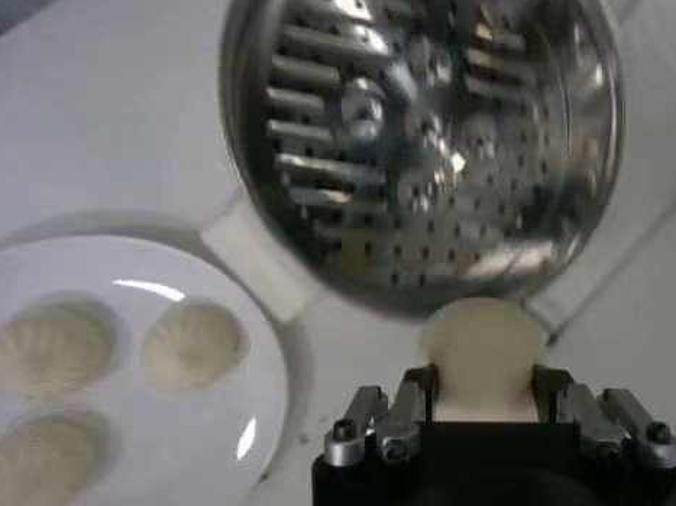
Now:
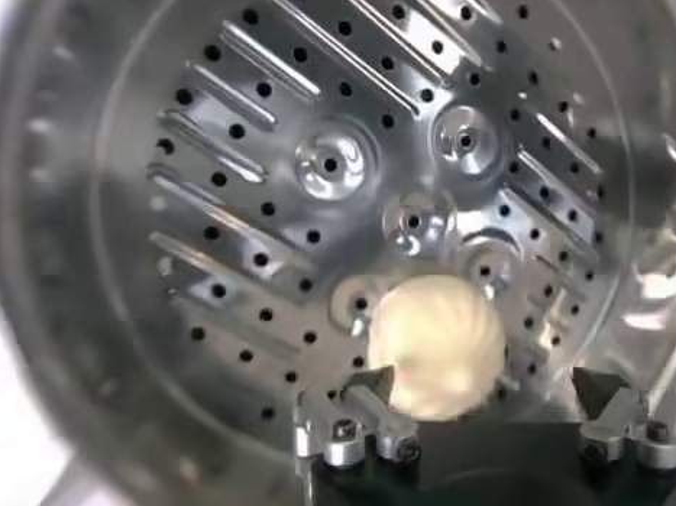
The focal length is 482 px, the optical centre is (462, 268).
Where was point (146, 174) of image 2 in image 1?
[274, 163]
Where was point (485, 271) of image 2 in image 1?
[480, 142]
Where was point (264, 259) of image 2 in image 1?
[351, 187]
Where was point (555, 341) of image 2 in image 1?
[545, 167]
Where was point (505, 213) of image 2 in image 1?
[475, 96]
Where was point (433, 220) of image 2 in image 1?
[435, 122]
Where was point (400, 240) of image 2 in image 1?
[421, 142]
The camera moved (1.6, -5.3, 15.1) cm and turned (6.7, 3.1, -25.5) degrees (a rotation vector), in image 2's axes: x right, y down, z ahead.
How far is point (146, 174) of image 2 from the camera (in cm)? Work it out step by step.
In image 1: (274, 163)
Lens distortion: small
With the camera's turn undone = (274, 163) rotated by (-6.7, -3.1, 25.5) degrees = (301, 142)
Shift in x = 301 - 146 = 155 px
Pixels from centre = 301 - 462 = -161 px
Depth = (focal length * move right - pixels from centre * move ahead) / shift = (482 * 1.6 - (-161) * 15.1) / 155 = (771.2 - (-2431.1)) / 155 = 3202.3 / 155 = 20.7 cm
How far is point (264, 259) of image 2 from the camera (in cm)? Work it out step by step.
In image 1: (351, 187)
Lens distortion: small
With the camera's turn undone = (351, 187) rotated by (-6.7, -3.1, 25.5) degrees = (360, 197)
Shift in x = 360 - 264 = 96 px
Pixels from centre = 360 - 462 = -102 px
Depth = (focal length * move right - pixels from centre * move ahead) / shift = (482 * 1.6 - (-102) * 15.1) / 96 = (771.2 - (-1540.2)) / 96 = 2311.4 / 96 = 24.1 cm
